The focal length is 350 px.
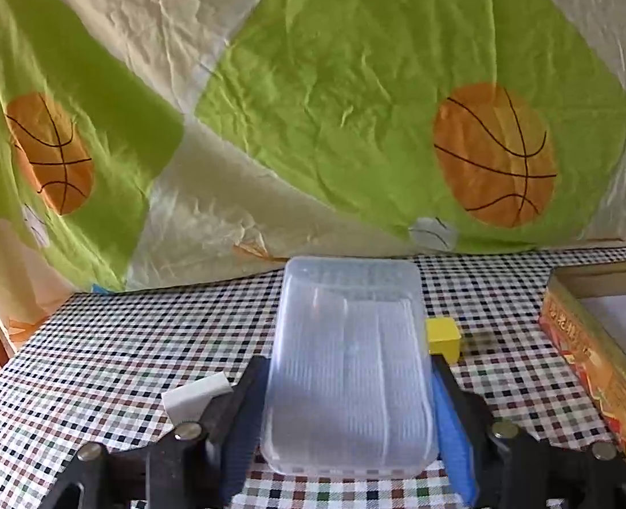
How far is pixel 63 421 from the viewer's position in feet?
0.710

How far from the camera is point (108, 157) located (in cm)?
33.4

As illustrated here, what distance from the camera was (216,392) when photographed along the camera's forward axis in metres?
0.201

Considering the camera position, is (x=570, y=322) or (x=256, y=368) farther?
(x=570, y=322)

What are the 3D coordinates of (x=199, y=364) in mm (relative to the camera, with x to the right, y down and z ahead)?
(-99, 93, 279)

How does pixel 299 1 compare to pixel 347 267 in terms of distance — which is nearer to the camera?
pixel 347 267

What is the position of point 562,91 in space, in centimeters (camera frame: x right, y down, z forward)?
(26.8, -18.7, 28.3)

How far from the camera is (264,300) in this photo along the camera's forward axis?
1.206 ft

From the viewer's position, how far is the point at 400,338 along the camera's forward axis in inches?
4.41

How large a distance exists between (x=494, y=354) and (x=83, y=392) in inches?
14.10

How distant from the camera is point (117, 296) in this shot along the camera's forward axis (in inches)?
16.35

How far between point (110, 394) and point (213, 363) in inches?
3.94

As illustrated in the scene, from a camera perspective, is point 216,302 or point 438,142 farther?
point 216,302

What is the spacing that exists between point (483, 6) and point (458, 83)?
95 millimetres

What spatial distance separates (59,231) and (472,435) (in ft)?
1.523

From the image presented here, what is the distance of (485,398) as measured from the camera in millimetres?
206

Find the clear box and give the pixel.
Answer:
[351, 370]

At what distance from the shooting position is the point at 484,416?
7.5cm
